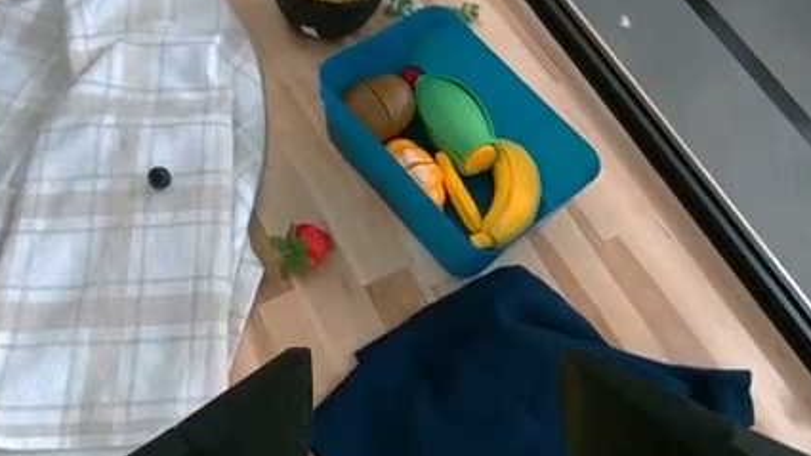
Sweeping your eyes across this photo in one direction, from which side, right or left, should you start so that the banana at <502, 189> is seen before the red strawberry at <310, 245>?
right
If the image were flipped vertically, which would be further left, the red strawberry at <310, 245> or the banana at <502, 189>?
the red strawberry
